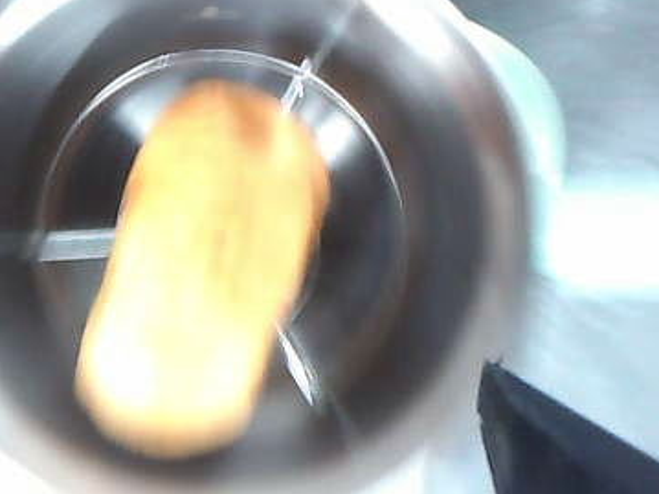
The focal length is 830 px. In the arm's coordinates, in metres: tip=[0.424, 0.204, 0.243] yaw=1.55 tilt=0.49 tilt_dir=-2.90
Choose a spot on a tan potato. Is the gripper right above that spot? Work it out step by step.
Tan potato: pixel (199, 269)
Going straight down, the gripper lands at: (263, 352)
Offset right in the picture ≈ -0.015 m
Offset up in the picture ≈ 0.020 m
Picture right, in the arm's axes = (cos(yaw), sin(yaw)) = (cos(1.55), sin(1.55)) = (0.021, 1.000)
Picture up, in the arm's axes = (-sin(yaw), cos(yaw)) = (-1.000, 0.021)
Move = offset right × picture right + offset up × picture up = -0.015 × (0.021, 1.000) + 0.020 × (-1.000, 0.021) = (-0.020, -0.015) m
New position = tip + move = (0.424, 0.204) + (-0.020, -0.015) = (0.404, 0.189) m
Distance to move = √((-0.020)² + (-0.015)²) = 0.025 m
Lined up (within 0.02 m)? 0.025 ≥ 0.02, so no
